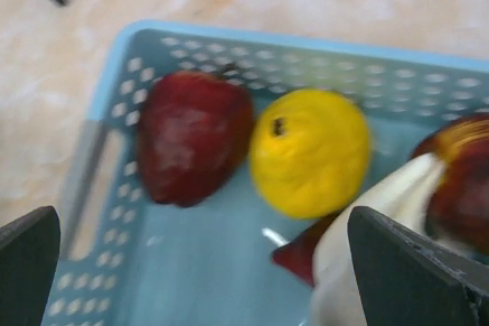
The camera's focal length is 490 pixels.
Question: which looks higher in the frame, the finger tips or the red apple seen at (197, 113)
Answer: the red apple seen at (197, 113)

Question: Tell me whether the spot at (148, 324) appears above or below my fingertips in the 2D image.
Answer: below

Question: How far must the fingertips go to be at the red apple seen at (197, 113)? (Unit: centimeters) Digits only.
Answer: 13

